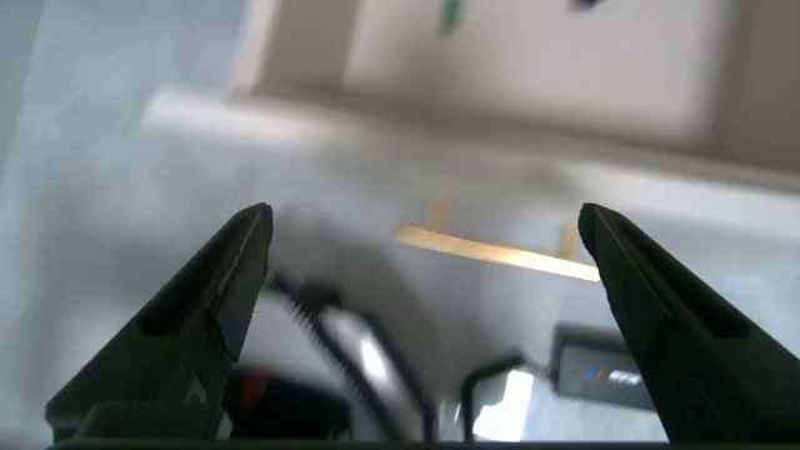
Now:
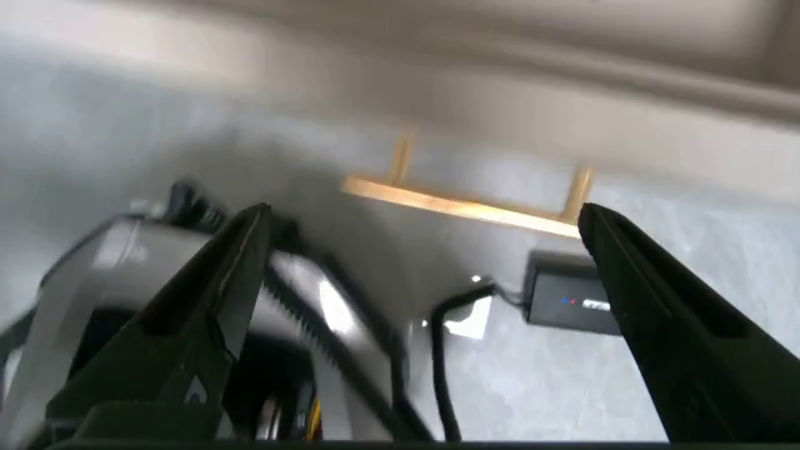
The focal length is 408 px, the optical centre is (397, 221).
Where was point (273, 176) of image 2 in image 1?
[322, 251]
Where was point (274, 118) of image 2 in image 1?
[326, 201]
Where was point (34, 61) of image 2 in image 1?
[139, 156]
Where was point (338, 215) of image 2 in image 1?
[377, 286]
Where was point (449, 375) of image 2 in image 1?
out of view
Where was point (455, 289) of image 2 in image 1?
[486, 359]
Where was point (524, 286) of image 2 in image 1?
[551, 358]
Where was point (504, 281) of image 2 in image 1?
[532, 354]
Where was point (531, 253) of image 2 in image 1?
[557, 326]
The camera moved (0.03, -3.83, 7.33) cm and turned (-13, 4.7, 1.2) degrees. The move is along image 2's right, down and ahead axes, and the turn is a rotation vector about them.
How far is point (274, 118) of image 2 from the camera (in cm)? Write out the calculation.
Match in image 1: (326, 201)
Lens distortion: small
Without the rotation = (326, 201) rotated by (13, -4.7, -1.2) degrees = (286, 106)
Parallax in x = 286 − 274 = 12 px
Pixels from centre = 286 − 397 = -111 px
Depth = (focal length × move right − pixels from centre × move ahead) / parallax = (408 × 0.03 − (-111) × 7.33) / 12 = (12.24 − (-813.63)) / 12 = 825.87 / 12 = 68.8 cm
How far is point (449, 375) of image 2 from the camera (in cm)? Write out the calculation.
Match in image 1: out of view, so can't triangulate
Depth ≈ 65.8 cm
